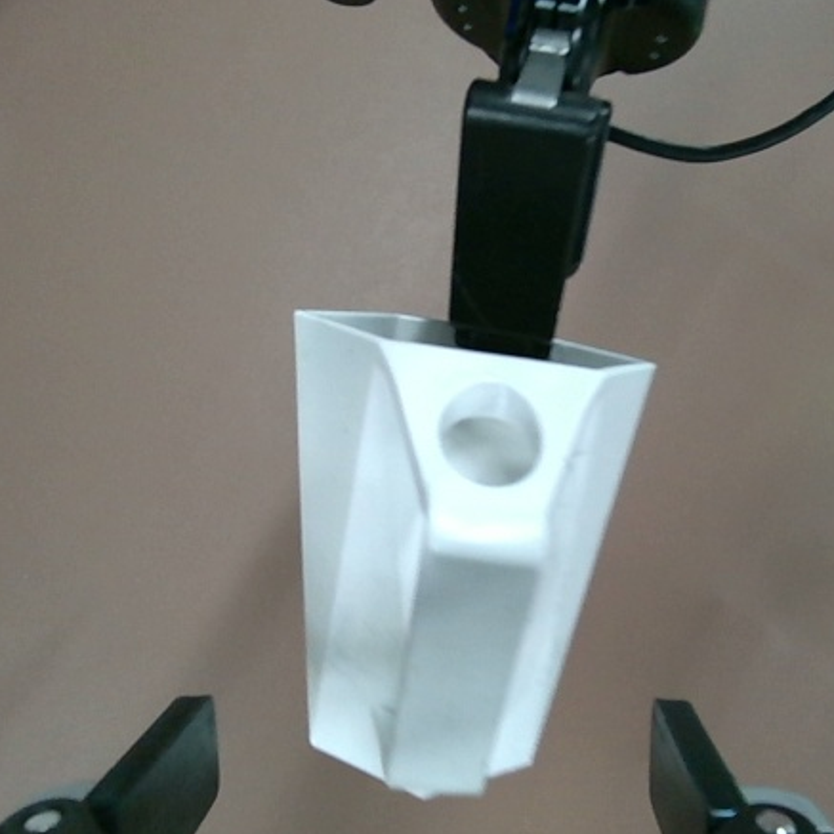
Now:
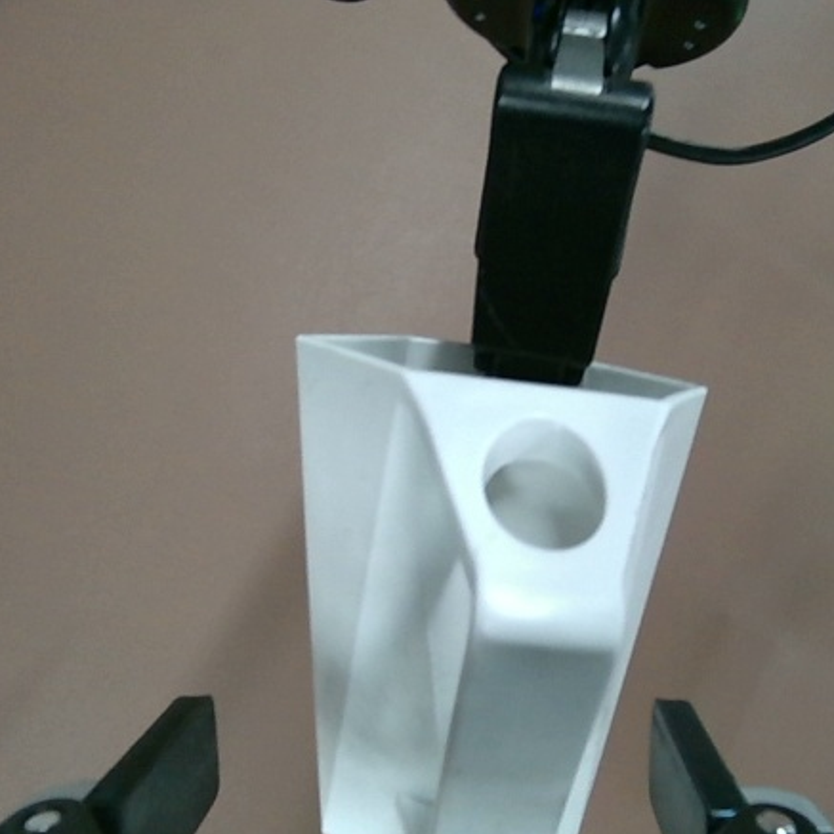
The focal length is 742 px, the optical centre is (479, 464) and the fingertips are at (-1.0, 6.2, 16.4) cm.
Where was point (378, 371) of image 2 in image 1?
[359, 340]
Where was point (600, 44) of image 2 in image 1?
[561, 60]
